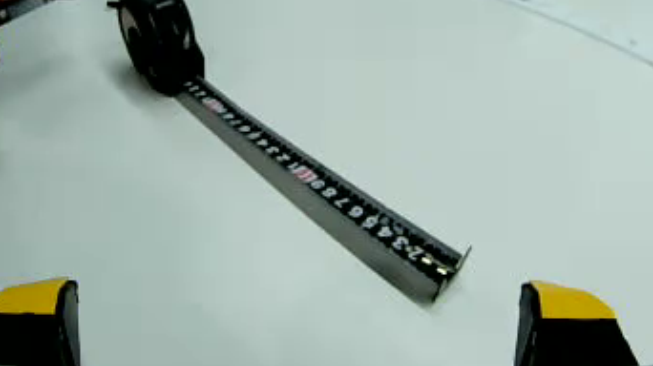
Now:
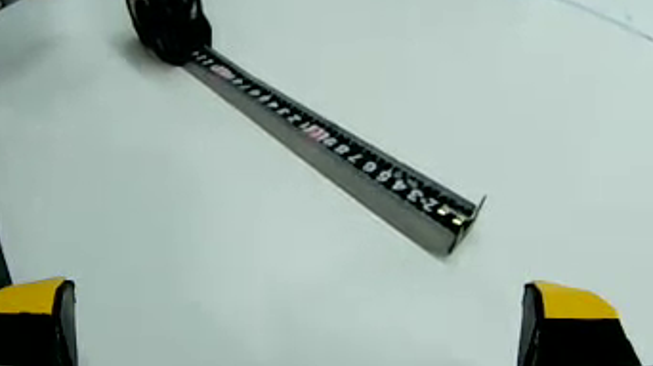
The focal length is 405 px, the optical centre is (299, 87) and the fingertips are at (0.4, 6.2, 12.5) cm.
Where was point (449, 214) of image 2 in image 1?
[433, 264]
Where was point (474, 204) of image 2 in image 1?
[460, 254]
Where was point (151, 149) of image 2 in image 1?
[142, 183]
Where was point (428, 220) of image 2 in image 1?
[412, 269]
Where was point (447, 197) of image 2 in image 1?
[433, 246]
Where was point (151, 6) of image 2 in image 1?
[144, 37]
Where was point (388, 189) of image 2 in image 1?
[373, 236]
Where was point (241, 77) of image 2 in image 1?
[232, 111]
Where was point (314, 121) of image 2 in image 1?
[302, 161]
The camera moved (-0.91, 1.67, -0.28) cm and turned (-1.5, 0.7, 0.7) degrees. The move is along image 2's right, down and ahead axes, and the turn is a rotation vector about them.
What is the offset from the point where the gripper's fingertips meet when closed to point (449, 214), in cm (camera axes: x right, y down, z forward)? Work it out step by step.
In image 1: (433, 264)
Lens distortion: too large to triangulate
Depth ≈ 17.4 cm
Right of the camera ≈ 7.0 cm
Down from the camera ≈ 5.9 cm
From the fingertips = (right, down, depth) − fingertips = (7.0, 5.9, 17.4) − (0.4, 6.2, 12.5) = (6.6, -0.3, 4.9) cm
Is that point where the fingertips would close? no
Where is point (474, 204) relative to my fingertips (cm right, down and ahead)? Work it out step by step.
In image 1: (460, 254)
Lens distortion: too large to triangulate
Depth ≈ 17.5 cm
Right of the camera ≈ 8.4 cm
Down from the camera ≈ 5.6 cm
From the fingertips = (right, down, depth) − fingertips = (8.4, 5.6, 17.5) − (0.4, 6.2, 12.5) = (8.0, -0.6, 5.0) cm
Is that point where the fingertips would close? no
